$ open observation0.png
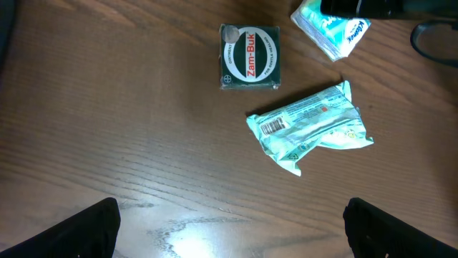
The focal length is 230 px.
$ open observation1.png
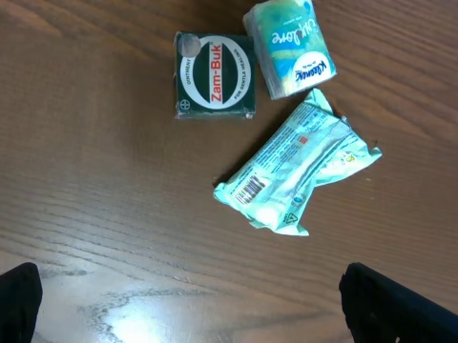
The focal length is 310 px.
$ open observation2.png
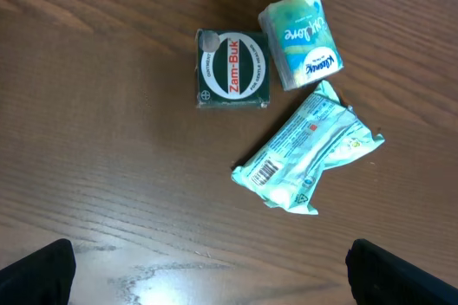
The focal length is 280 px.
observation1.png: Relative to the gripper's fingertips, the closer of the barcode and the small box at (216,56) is the barcode.
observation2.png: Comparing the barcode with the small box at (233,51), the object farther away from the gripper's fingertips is the small box.
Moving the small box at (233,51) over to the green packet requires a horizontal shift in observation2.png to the right.
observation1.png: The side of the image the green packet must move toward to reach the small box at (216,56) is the left.
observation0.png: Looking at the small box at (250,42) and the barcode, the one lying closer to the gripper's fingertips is the barcode.
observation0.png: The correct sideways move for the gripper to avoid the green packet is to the left.
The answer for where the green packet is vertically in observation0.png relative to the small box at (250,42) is down.
